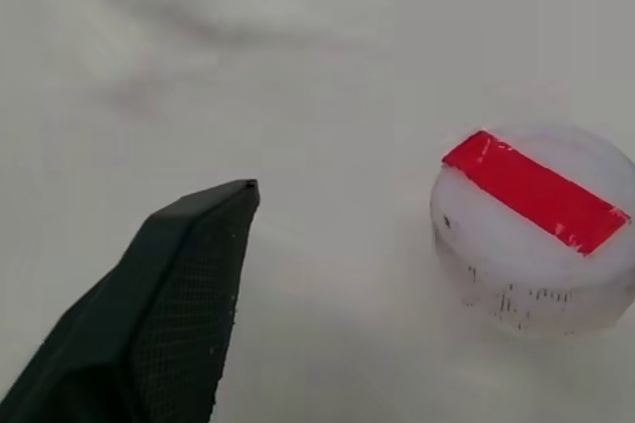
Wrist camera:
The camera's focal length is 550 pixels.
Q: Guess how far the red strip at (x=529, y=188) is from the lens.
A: 8.4 cm
